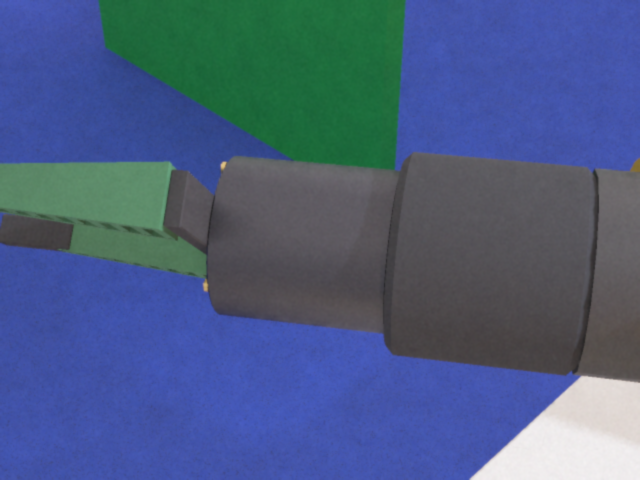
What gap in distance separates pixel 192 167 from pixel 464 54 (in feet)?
2.31

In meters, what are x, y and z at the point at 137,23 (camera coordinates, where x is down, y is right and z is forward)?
(-0.449, -0.378, 2.120)

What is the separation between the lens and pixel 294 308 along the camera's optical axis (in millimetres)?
358

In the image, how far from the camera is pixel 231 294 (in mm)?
359

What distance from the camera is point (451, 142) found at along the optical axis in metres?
1.99

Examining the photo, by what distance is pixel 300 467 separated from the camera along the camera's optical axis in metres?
1.40

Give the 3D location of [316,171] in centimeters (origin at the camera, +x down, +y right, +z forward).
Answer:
(-2.4, -0.1, 36.1)

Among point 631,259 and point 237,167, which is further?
point 237,167

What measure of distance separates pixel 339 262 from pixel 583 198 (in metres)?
0.08

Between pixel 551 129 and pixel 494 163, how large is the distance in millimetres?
1736

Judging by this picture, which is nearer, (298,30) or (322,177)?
(322,177)

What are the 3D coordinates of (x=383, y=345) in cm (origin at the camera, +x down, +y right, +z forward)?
(16.2, 9.8, 157.4)

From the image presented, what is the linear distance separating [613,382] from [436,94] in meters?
1.48

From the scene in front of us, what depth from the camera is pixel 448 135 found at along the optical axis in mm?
2013

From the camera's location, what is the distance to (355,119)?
1.75 metres

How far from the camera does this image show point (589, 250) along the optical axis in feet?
1.07

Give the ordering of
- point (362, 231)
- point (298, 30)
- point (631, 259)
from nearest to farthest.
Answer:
point (631, 259) < point (362, 231) < point (298, 30)

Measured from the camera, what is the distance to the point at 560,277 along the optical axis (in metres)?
0.33

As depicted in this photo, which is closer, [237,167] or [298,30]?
[237,167]

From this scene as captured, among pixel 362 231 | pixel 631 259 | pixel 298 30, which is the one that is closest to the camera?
pixel 631 259

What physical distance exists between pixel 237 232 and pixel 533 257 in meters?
0.10

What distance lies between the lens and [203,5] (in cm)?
191.9

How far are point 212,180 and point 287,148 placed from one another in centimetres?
15.7
